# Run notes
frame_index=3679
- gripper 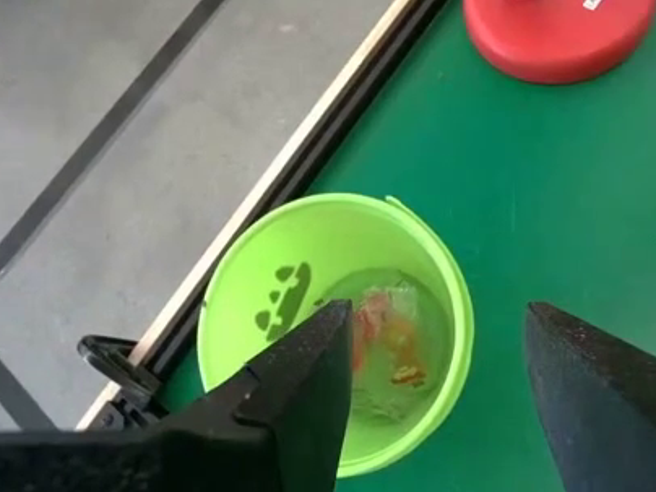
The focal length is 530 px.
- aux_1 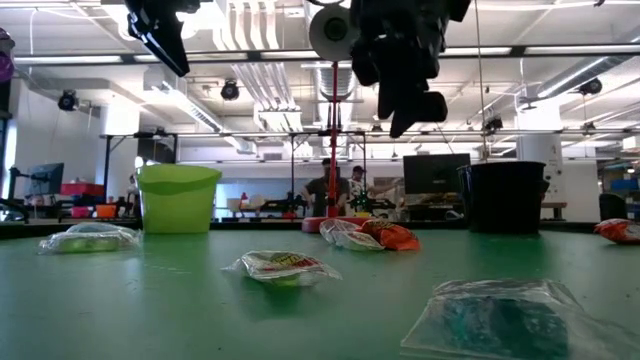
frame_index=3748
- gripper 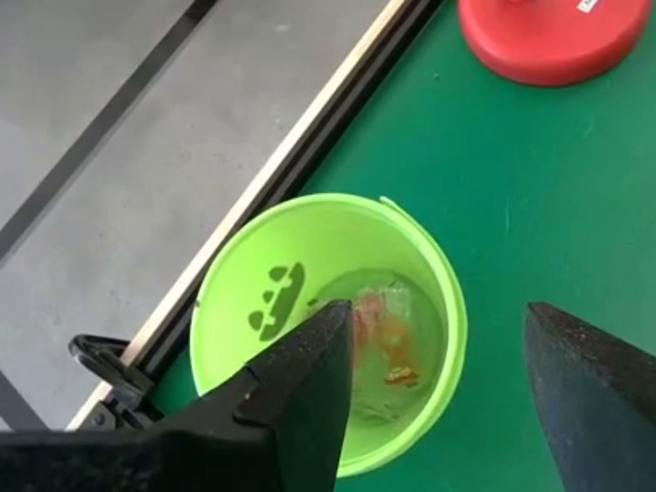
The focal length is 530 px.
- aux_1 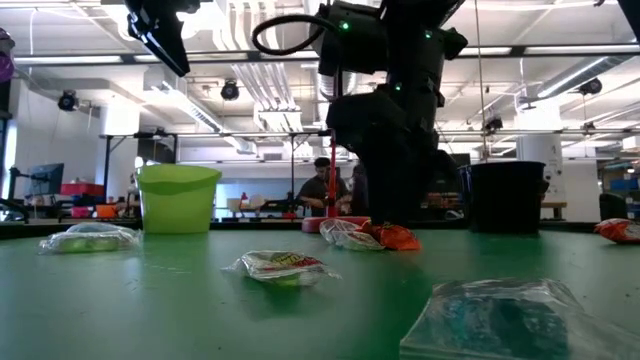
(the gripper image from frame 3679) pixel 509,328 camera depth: 35.6 centimeters
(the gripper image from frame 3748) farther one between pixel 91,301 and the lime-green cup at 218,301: Pixel 91,301
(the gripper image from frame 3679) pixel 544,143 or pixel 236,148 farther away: Pixel 236,148
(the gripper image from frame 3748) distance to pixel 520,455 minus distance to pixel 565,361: 25.4 centimeters
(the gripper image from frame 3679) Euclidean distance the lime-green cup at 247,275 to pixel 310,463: 25.9 centimeters
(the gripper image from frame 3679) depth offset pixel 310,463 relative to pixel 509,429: -26.8 centimeters
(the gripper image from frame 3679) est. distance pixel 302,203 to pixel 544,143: 20.0 centimeters
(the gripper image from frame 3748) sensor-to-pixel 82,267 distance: 152.3 centimeters
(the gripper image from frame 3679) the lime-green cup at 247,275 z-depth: 32.8 centimeters
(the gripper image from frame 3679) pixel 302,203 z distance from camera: 30.0 centimeters
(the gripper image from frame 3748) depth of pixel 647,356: 7.5 centimeters
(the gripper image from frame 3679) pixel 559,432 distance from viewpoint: 8.6 centimeters
